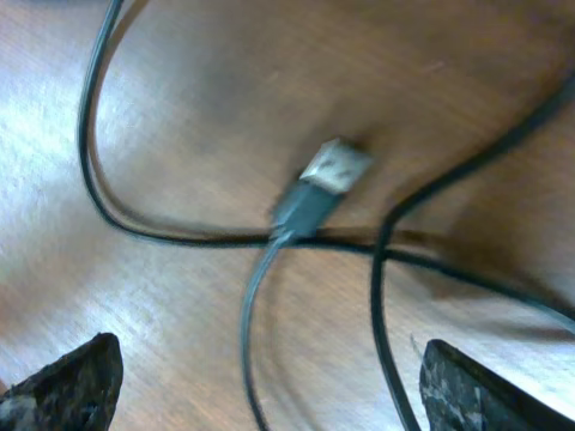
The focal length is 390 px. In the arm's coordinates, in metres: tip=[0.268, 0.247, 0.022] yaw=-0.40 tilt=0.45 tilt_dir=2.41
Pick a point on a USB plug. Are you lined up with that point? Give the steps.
USB plug: at (338, 167)
Where the gripper would land: (318, 296)
Gap right in the picture ≈ 0.005 m
Gap up in the picture ≈ 0.042 m
Picture right, in the arm's axes = (cos(yaw), sin(yaw)) = (cos(-0.40), sin(-0.40)) = (0.921, -0.389)
Picture up, in the arm's axes = (-sin(yaw), cos(yaw)) = (0.389, 0.921)
Move = gap right · picture right + gap up · picture up = 0.005 · (0.921, -0.389) + 0.042 · (0.389, 0.921) = (0.021, 0.037) m
New position = tip + move = (0.268, 0.247) + (0.021, 0.037) = (0.289, 0.284) m
Length of the move = √(0.021² + 0.037²) = 0.043 m
Lined up (within 0.02 m)? 0.043 ≥ 0.02, so no
